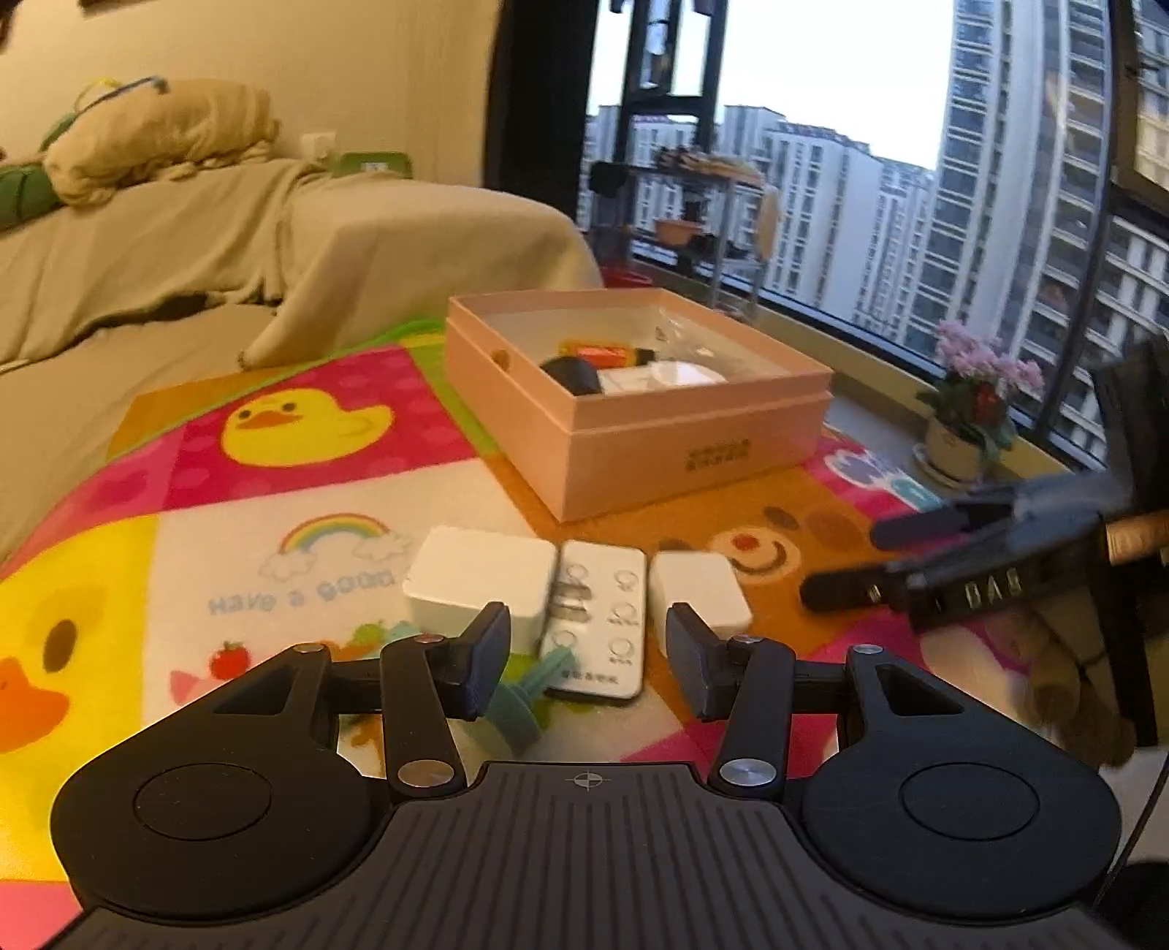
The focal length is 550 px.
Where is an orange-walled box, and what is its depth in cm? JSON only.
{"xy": [590, 457], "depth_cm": 26.0}
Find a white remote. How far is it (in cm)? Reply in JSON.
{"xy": [598, 592], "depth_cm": 22.7}
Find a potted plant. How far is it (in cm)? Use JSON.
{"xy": [972, 427], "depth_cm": 145.4}
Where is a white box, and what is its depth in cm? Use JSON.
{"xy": [465, 568], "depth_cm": 20.8}
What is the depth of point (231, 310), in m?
0.80
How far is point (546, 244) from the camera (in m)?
0.53
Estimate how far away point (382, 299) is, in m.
0.47
